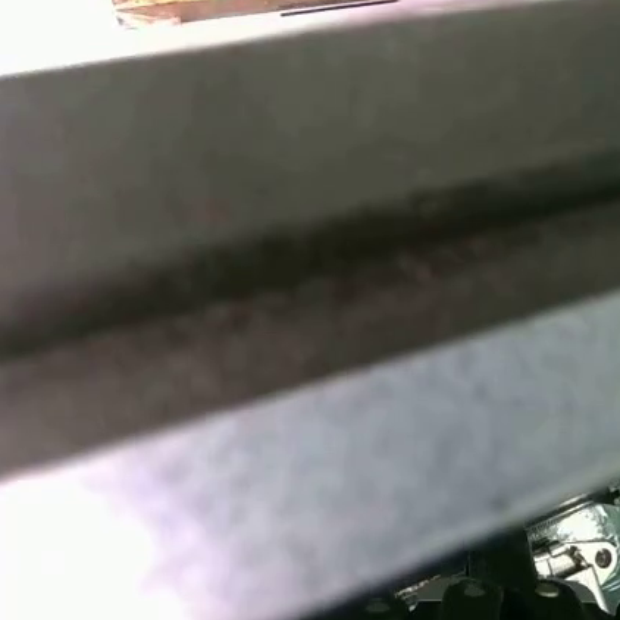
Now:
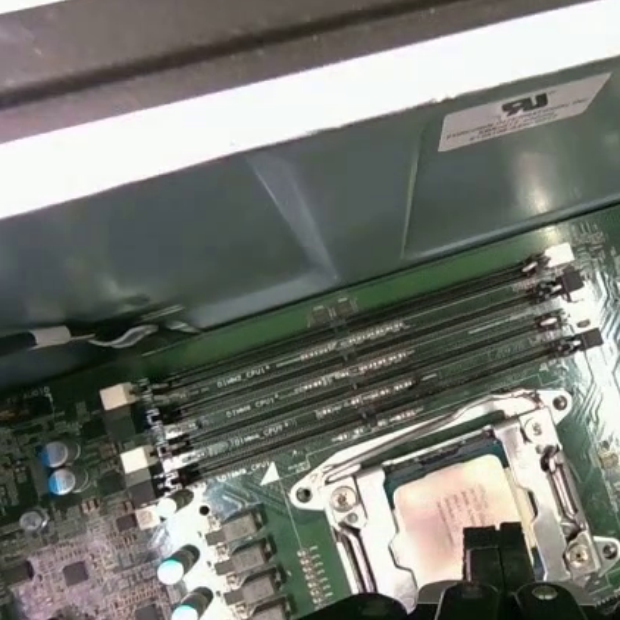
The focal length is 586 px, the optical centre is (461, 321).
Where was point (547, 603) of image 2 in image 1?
on the gripper
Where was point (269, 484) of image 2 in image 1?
out of view
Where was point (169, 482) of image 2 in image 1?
out of view
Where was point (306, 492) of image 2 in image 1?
out of view
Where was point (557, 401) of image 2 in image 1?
[600, 556]
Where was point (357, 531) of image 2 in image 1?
out of view
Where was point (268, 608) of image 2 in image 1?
out of view
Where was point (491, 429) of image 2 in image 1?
hidden
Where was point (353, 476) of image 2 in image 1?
out of view
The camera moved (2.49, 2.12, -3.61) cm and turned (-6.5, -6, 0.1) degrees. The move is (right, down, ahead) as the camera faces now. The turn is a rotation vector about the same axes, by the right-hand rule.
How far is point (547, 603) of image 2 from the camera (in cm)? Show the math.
In image 1: it moves with the camera, so can't triangulate
Depth: about 10.7 cm
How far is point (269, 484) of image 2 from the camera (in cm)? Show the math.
In image 1: out of view, so can't triangulate
Depth: about 19.5 cm
